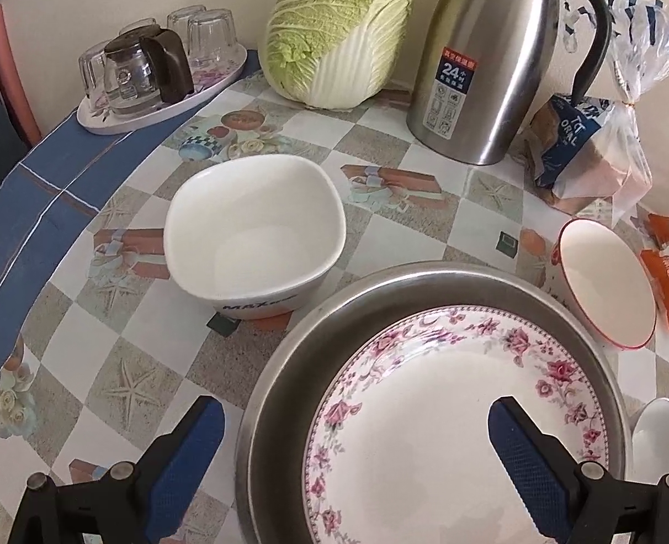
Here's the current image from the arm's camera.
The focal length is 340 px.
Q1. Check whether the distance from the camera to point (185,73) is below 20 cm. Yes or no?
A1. no

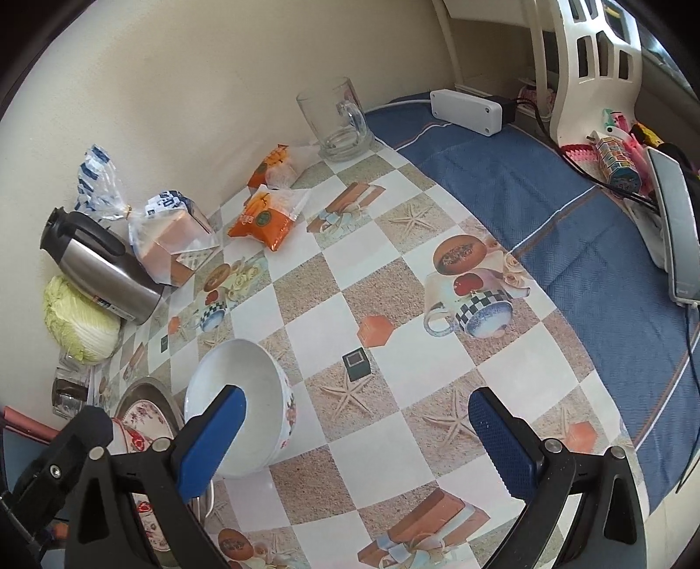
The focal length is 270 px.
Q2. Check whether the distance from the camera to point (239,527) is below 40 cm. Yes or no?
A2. yes

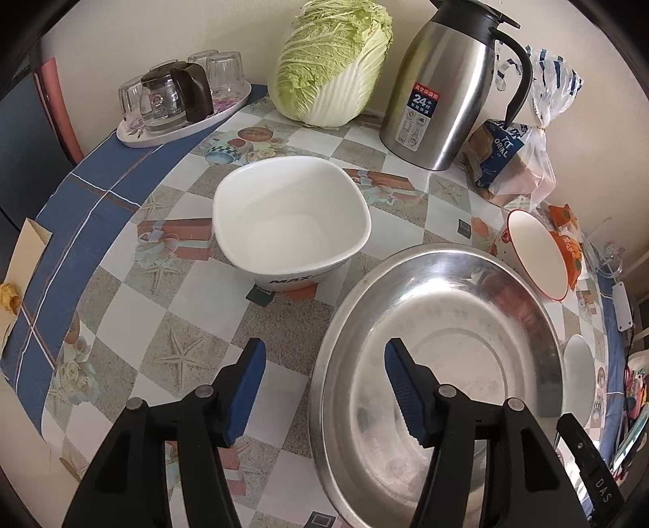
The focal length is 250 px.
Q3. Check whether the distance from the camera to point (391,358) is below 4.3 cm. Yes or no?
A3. no

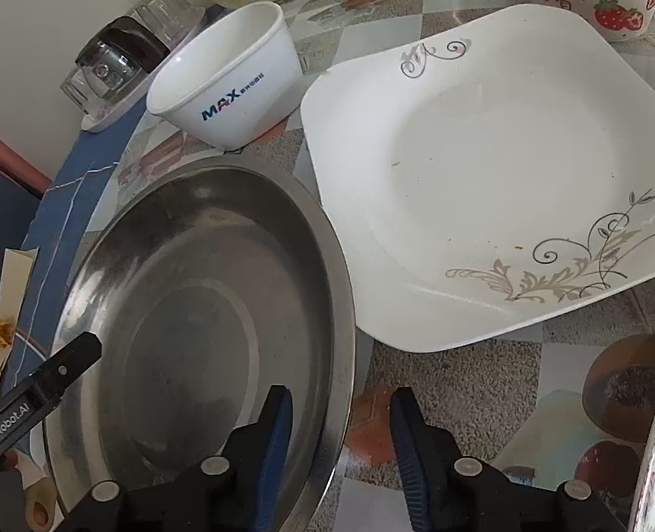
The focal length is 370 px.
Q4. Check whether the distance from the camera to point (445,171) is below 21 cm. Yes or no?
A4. yes

